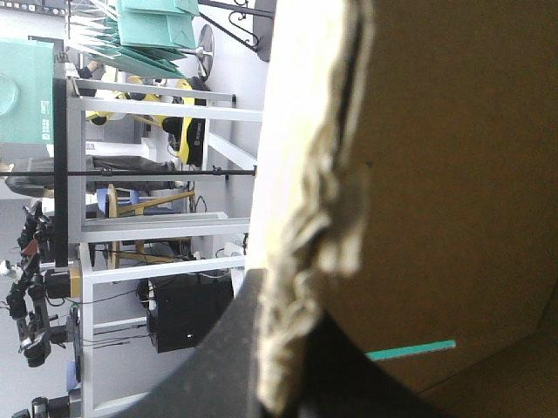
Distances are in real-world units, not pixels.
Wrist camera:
* **Euclidean point [209, 44]–point [60, 373]:** 2.5 m
* **point [60, 373] range from camera:** 2.5 m
* **point [65, 310]–point [92, 173] distance:** 0.9 m
* **point [58, 377] distance from lens:** 2.5 m
* **farther from viewpoint point [209, 44] vs point [86, 397]:** point [209, 44]
* **more distant of point [127, 363] / point [65, 310]:** point [127, 363]
* **distance camera to point [92, 173]:** 1.6 m
